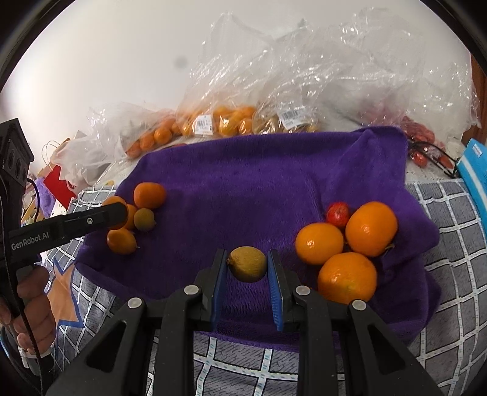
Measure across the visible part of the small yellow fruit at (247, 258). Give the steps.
Physical span ≈ 2.3 cm
Opposite edges: (247, 246), (247, 282)
Span in pixels = 282 − 246 = 36 px
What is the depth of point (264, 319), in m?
0.12
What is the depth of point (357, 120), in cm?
21.2
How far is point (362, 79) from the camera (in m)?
0.15
